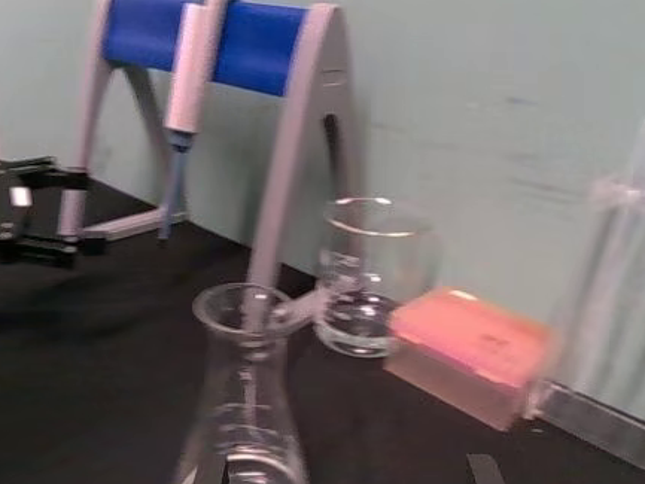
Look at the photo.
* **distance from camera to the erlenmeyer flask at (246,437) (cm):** 27.1
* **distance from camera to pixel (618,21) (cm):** 40.7
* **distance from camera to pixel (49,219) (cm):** 72.1
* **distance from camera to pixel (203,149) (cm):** 72.1
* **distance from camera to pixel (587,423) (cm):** 44.1
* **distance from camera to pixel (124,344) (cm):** 48.7
